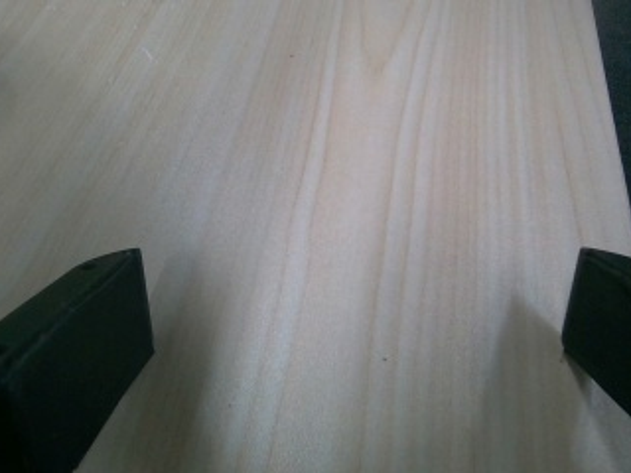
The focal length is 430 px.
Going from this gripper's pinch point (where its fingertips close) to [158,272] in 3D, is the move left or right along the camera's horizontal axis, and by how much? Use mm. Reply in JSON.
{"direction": "left", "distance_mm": 48}

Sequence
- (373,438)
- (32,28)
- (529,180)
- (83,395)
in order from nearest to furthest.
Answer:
(83,395) → (373,438) → (529,180) → (32,28)

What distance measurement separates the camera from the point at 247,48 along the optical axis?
5.65 inches

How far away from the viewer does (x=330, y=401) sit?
0.094 meters

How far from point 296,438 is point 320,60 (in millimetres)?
114

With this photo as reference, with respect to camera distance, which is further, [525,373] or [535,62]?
[535,62]

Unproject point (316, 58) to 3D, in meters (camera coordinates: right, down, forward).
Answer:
(0.000, -0.059, 0.142)

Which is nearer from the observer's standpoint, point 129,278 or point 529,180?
point 129,278

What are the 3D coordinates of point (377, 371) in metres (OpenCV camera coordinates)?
(0.014, 0.031, 0.097)

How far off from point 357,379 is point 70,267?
75 mm

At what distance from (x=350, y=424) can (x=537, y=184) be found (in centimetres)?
8.4

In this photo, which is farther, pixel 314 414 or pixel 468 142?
pixel 468 142

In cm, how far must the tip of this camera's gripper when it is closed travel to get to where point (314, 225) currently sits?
1.4

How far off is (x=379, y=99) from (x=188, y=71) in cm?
6.2

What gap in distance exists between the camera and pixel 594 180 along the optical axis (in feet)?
0.404

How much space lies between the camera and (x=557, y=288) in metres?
0.108

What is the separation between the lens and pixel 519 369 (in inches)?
3.87

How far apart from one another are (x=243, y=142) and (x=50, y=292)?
0.231 feet

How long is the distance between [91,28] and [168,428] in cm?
13.3

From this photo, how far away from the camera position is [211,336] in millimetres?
100

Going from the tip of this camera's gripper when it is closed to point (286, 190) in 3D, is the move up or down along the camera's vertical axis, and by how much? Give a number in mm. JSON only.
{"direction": "up", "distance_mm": 20}

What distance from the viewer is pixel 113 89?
5.24 inches

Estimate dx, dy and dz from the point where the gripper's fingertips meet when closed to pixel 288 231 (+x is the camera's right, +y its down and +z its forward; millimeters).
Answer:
(-16, -9, -1)

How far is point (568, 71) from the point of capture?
14.4 cm

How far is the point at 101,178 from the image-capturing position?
4.66 inches

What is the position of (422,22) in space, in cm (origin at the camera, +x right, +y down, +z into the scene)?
(3.8, -7.7, 15.3)

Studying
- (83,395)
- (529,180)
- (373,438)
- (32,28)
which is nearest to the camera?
(83,395)
